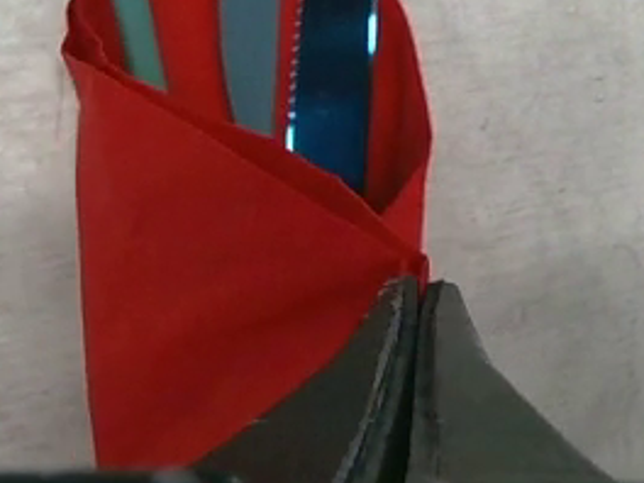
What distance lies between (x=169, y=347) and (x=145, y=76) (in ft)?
0.199

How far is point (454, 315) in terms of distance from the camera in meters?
0.124

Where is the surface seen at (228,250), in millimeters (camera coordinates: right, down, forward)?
(-17, 1, 187)

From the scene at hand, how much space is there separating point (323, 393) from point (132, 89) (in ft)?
0.413

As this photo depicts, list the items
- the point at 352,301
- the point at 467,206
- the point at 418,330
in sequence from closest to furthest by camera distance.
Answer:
the point at 418,330 < the point at 352,301 < the point at 467,206

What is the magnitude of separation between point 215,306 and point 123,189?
3.3cm

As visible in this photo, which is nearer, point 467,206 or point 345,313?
point 345,313

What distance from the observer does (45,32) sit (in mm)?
215

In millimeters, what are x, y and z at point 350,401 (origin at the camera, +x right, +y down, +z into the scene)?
(3, 16, 96)

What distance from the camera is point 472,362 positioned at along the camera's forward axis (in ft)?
0.348

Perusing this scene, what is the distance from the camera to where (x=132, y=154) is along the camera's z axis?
0.201 metres

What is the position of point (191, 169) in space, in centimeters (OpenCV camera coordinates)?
(-2.5, -1.4, 19.3)

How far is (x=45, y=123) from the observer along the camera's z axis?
0.216 meters

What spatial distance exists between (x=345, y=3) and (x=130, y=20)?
1.96 inches

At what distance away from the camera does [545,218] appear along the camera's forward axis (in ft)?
0.835

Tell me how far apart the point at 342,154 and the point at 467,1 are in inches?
2.16

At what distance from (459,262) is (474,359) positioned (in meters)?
0.143

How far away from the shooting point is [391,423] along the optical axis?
0.091 m

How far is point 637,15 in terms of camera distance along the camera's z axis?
0.855 feet

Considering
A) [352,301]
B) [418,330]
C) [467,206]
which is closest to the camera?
[418,330]

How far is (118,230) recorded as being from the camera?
203 millimetres

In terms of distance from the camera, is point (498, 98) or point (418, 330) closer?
point (418, 330)
